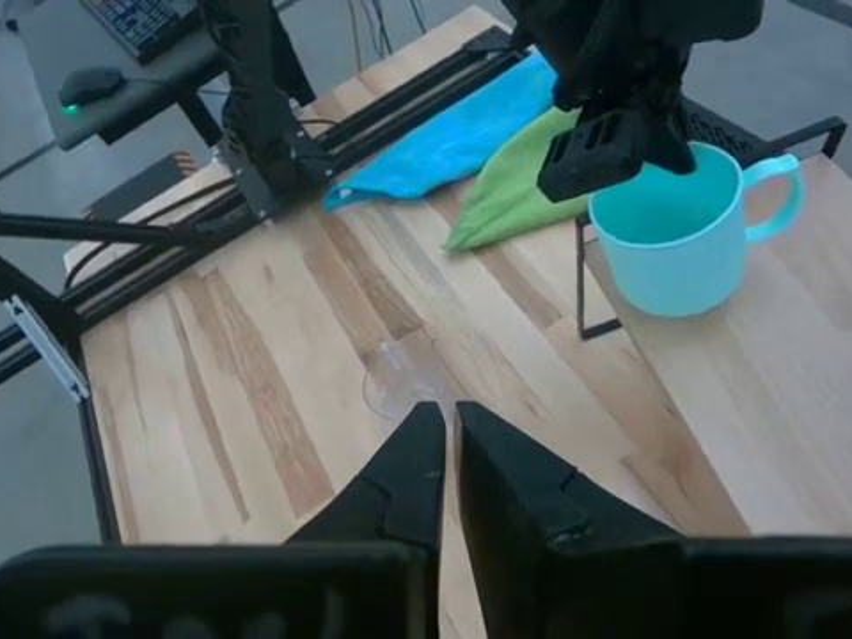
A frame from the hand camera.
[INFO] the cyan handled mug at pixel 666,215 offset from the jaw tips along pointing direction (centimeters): 30.4
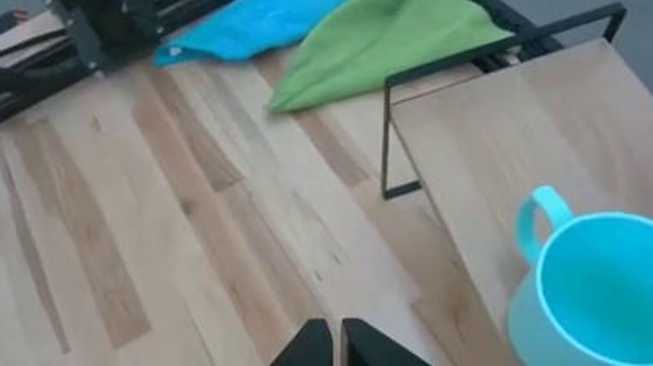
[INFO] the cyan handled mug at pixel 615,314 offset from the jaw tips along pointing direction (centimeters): 18.1
